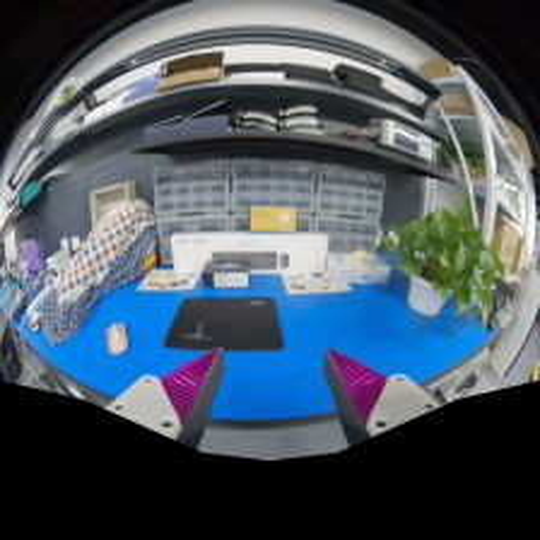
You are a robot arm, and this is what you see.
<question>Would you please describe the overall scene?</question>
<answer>The scene shows a blue work surface holding a dark mat, a computer mouse, a potted plant, patterned fabric and several boxes. Behind it are clear storage drawers, with dark shelves of assorted items above. Two gripper fingers with magenta ridged pads extend into the foreground.</answer>
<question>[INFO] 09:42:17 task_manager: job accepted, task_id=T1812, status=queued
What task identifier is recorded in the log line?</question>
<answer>The recorded task identifier is T1812.</answer>
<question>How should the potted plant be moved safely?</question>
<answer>It should be gripped gently by its pot and kept upright, without pulling on the leaves.</answer>
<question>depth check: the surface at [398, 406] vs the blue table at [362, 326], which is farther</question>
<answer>blue table at [362, 326]</answer>
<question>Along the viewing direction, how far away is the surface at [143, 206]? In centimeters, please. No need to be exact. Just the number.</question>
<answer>69</answer>
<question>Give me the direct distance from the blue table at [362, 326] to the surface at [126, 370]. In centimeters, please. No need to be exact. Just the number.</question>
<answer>55</answer>
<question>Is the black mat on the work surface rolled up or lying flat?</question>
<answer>The black mat is lying flat.</answer>
